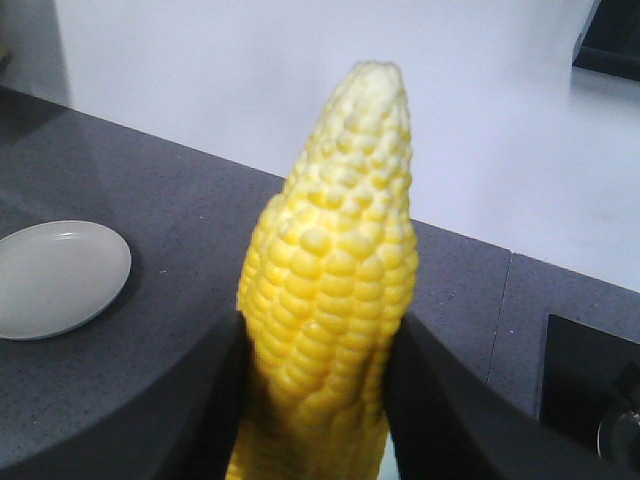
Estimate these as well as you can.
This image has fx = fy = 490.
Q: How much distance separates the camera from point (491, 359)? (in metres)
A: 0.588
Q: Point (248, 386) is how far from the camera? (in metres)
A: 0.106
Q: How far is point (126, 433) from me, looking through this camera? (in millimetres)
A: 66
